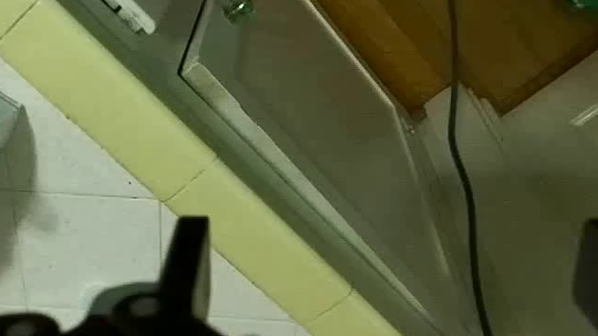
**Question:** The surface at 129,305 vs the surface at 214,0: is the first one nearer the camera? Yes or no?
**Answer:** Yes

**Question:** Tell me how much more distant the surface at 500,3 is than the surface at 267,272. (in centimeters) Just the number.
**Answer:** 96.9

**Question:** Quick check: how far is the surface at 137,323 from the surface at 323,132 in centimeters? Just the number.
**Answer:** 68.2

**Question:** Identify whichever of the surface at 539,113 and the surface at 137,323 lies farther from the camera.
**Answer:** surface at 539,113

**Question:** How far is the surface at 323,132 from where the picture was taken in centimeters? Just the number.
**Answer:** 78.7

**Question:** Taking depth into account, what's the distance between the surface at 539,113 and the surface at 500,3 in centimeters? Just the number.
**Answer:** 25.2

